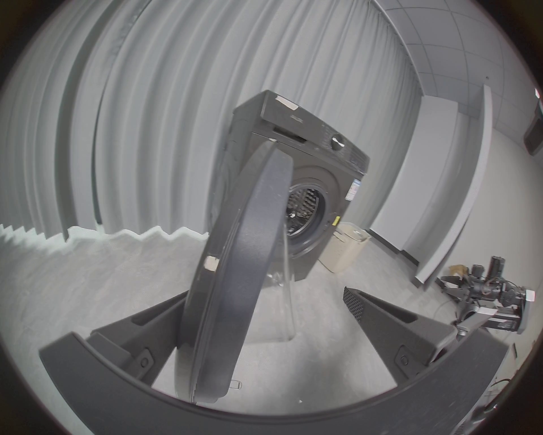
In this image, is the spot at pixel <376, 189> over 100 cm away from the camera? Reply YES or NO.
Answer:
YES
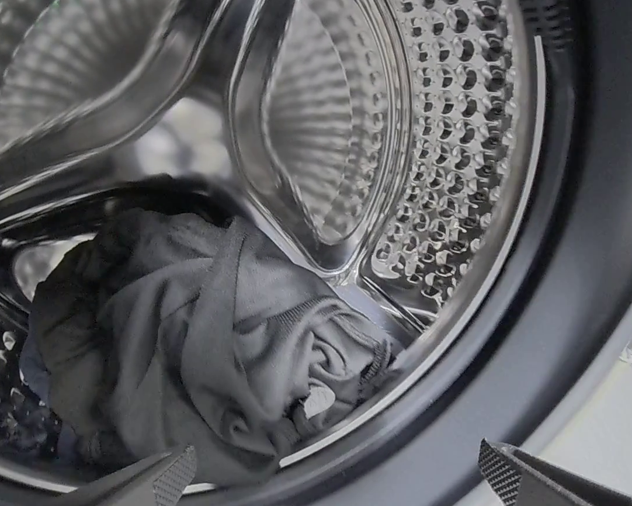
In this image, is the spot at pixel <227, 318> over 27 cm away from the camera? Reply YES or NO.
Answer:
NO
